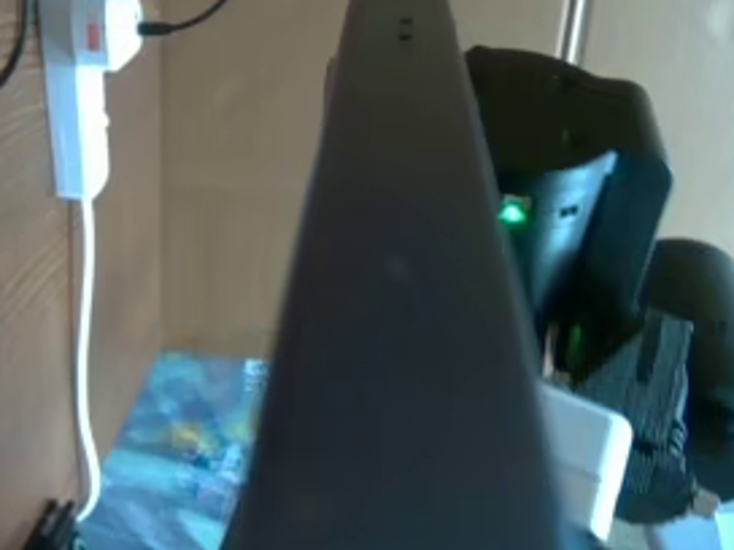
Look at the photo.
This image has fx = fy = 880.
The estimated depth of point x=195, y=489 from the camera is 116 centimeters.
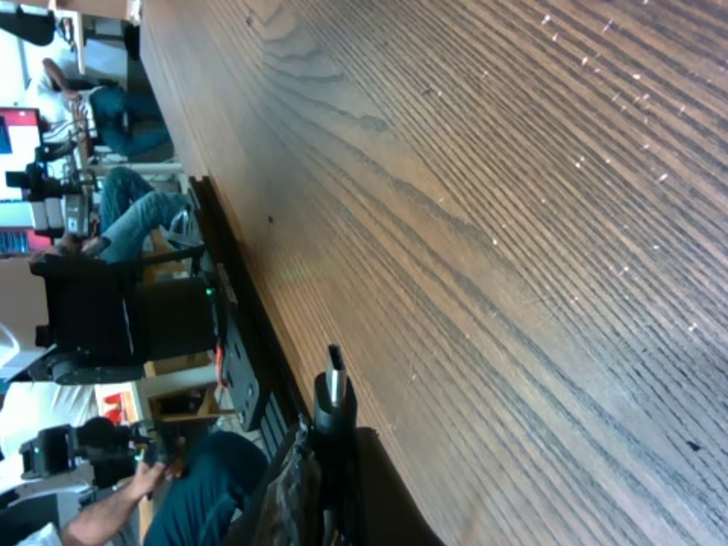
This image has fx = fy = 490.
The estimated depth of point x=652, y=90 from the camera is 13 centimeters.
